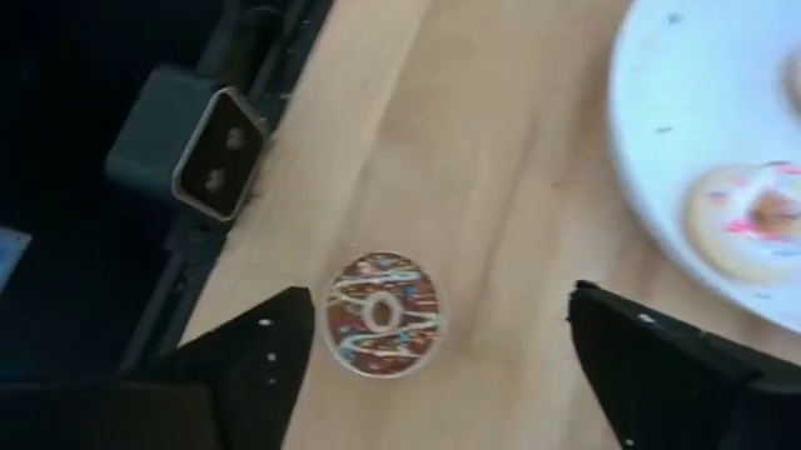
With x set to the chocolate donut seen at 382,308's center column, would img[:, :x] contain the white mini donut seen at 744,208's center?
No.

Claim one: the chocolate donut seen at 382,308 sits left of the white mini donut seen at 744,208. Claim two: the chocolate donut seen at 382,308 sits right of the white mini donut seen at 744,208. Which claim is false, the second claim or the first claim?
The second claim.

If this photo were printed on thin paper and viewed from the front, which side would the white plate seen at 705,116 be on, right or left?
Right.

